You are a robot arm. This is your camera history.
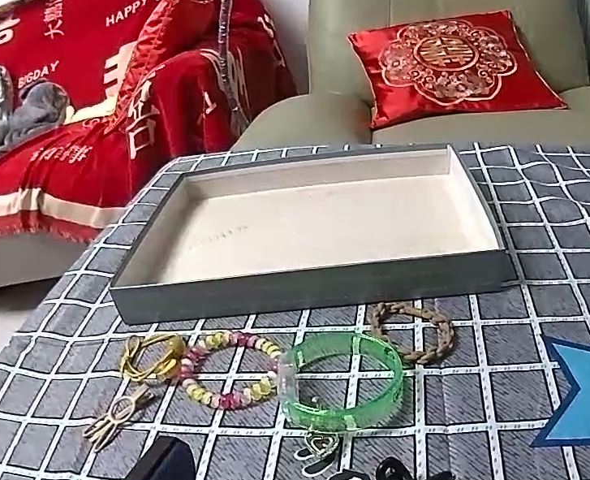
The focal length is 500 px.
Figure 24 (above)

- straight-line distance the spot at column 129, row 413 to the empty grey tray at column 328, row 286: 16cm
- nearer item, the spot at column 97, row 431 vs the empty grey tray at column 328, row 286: the spot at column 97, row 431
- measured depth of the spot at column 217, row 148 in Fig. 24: 104cm
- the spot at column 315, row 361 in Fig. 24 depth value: 30cm
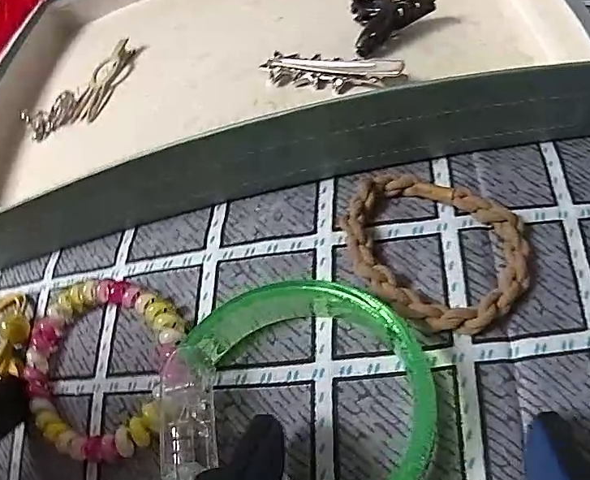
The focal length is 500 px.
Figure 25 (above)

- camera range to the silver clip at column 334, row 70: 19cm
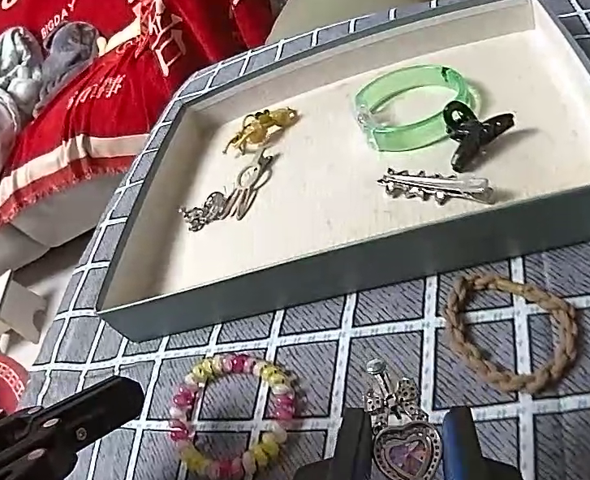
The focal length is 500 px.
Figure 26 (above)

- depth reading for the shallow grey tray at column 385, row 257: 21cm
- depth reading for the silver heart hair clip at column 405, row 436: 18cm
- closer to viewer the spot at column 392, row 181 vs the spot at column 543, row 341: the spot at column 543, row 341
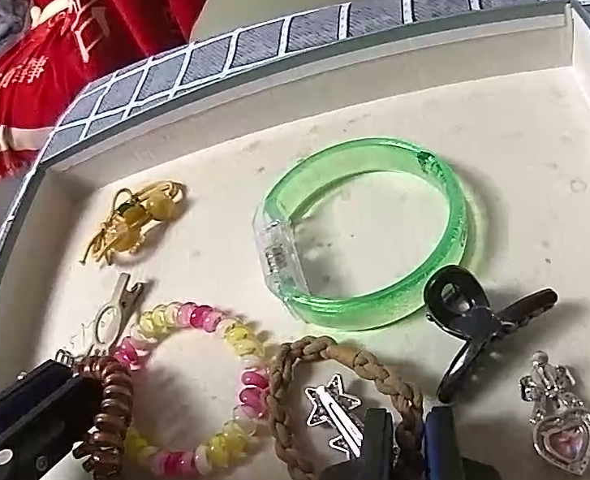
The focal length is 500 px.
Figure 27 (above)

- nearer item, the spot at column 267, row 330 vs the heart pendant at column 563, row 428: the heart pendant at column 563, row 428
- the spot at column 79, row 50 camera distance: 73cm
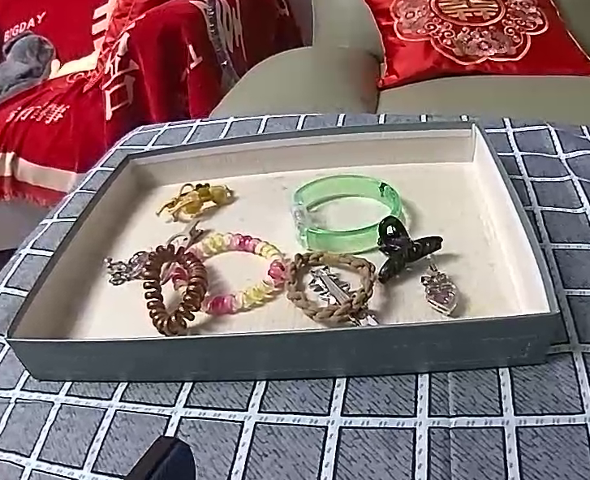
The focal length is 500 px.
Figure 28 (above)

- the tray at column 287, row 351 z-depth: 22cm
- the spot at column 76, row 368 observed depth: 25cm
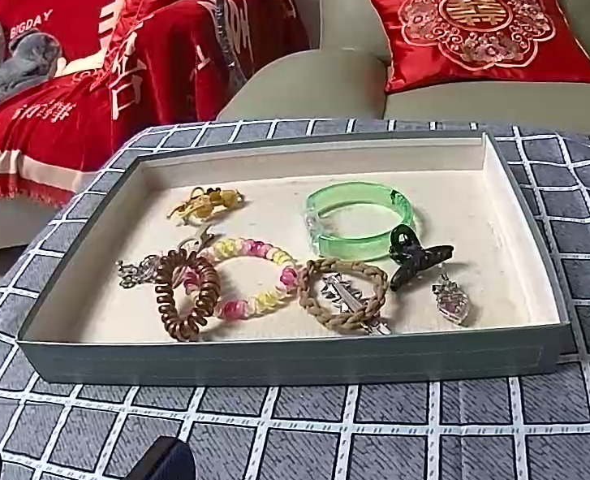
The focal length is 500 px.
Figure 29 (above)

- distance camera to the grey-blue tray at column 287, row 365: 23cm
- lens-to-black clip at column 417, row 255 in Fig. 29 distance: 27cm
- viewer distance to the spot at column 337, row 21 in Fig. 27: 29cm
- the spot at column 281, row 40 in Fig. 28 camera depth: 142cm
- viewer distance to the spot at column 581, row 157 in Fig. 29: 37cm
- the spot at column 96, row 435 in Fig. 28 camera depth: 22cm
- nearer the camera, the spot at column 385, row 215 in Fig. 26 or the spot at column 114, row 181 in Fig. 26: the spot at column 385, row 215 in Fig. 26
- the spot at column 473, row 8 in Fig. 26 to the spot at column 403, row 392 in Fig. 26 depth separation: 12cm
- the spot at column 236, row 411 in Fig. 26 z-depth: 22cm
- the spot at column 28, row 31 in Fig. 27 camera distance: 114cm
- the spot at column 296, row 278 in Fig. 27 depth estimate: 16cm
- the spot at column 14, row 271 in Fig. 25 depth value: 20cm
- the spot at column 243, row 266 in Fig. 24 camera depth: 41cm
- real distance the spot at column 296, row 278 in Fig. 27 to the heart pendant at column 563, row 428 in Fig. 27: 9cm
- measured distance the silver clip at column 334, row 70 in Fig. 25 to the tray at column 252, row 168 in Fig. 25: 6cm
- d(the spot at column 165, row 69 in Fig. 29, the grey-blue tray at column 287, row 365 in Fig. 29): 79cm
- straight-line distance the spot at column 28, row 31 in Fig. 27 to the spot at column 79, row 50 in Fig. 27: 62cm
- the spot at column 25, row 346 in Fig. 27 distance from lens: 23cm
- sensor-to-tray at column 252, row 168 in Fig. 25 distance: 16cm
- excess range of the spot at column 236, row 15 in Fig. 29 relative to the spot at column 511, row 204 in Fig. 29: 82cm
